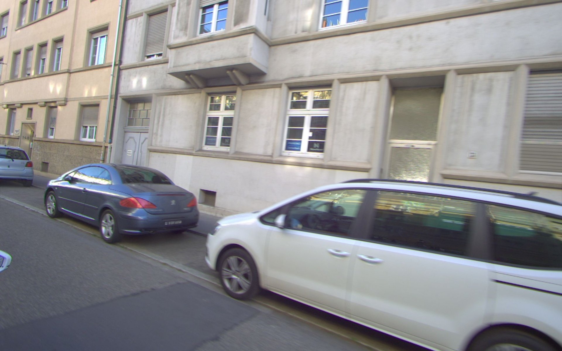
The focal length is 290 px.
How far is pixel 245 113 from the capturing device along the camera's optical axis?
8893 millimetres

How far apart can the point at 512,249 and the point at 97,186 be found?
6618mm

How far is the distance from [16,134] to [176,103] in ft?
48.6

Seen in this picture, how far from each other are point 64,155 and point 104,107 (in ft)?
12.9

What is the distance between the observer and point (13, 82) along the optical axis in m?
18.5

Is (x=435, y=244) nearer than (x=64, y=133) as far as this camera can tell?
Yes

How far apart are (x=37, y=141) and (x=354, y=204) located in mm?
20089

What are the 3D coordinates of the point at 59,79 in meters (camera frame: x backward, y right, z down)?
(-15.25, -11.77, -5.26)

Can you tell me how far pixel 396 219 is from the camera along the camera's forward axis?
2918mm

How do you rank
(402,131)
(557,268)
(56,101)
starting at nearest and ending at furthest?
(557,268)
(402,131)
(56,101)

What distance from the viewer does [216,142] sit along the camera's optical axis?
31.5ft

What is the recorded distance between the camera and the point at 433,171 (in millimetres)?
6672

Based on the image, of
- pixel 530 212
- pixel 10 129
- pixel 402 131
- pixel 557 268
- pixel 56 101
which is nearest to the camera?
pixel 557 268

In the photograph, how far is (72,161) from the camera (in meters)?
14.3

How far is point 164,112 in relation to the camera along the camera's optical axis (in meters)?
10.9

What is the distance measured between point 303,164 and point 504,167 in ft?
14.1

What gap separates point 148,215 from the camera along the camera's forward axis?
535cm

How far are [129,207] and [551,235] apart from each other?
5726 mm

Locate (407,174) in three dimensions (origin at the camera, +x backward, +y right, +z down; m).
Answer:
(-6.95, 3.00, -0.21)

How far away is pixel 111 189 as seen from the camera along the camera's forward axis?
18.2 ft

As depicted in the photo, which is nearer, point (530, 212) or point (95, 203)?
point (530, 212)

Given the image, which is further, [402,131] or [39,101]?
[39,101]

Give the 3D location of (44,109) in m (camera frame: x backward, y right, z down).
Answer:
(-16.29, -13.44, -4.01)
